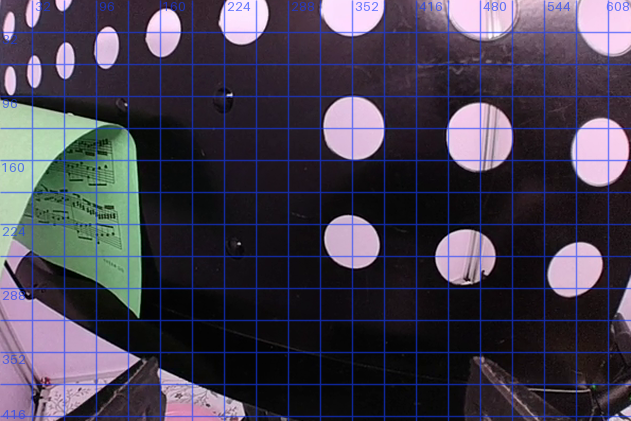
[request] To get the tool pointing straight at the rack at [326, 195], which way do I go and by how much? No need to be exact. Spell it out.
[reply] zero centimetres to the right, then three centimetres up
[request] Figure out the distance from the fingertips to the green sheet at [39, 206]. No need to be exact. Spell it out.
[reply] twenty-four centimetres
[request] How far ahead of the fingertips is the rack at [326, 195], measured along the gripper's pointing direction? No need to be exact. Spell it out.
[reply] six centimetres
